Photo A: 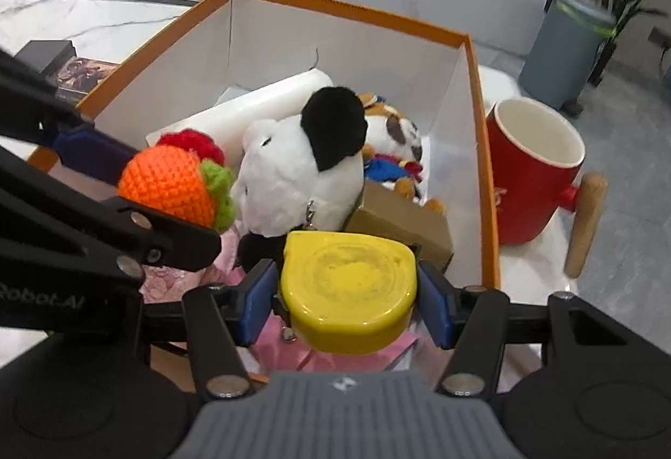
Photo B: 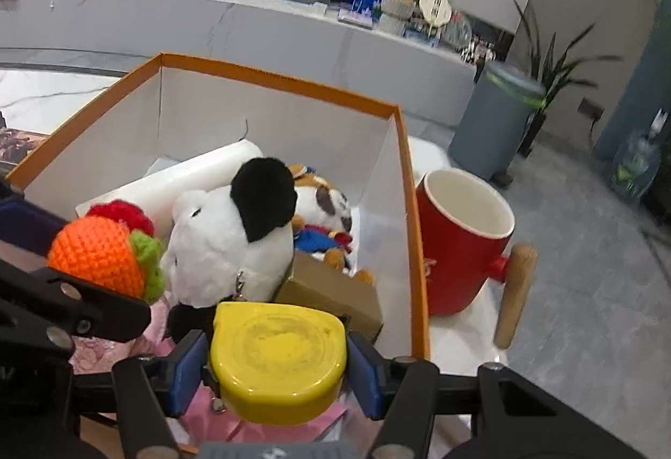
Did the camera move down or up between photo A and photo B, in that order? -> up
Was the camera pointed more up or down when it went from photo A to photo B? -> up
